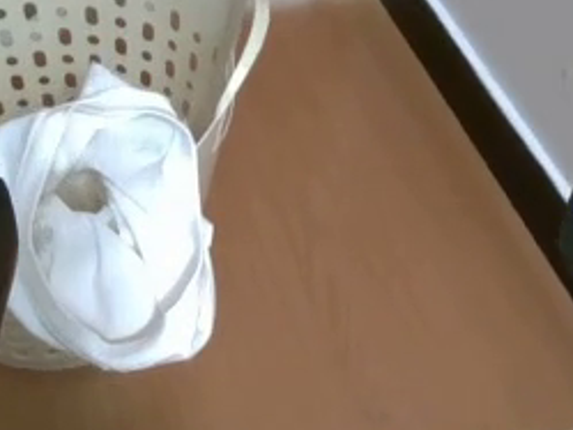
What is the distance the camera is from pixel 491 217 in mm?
1071

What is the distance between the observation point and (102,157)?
56.8cm

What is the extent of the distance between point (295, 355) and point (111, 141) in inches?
16.74

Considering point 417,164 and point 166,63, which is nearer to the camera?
point 166,63

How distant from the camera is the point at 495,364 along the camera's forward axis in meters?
0.93

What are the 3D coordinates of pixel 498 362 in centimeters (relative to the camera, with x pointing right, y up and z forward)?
(25.8, -18.3, 93.0)

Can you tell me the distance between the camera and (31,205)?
53.6 cm

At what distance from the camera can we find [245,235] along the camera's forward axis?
996 millimetres

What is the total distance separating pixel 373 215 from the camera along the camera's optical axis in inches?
41.22

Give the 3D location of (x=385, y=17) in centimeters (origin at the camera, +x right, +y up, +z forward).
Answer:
(16.7, 34.1, 132.1)

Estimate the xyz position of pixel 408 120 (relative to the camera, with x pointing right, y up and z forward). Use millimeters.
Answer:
(184, 144, 1171)

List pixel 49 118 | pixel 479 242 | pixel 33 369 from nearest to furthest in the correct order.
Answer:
pixel 49 118
pixel 33 369
pixel 479 242

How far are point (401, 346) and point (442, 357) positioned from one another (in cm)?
5.2

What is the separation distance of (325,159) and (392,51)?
0.29m

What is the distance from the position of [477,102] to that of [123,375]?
65.1 centimetres

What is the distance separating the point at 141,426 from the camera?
32.31 inches

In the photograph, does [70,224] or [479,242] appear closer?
[70,224]

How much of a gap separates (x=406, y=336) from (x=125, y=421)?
1.173 ft

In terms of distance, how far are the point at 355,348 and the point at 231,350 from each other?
0.501 feet

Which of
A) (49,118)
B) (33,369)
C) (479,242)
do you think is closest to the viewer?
(49,118)

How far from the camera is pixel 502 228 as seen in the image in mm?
1061

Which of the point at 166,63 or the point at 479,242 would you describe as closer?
the point at 166,63

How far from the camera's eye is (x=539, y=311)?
984 millimetres
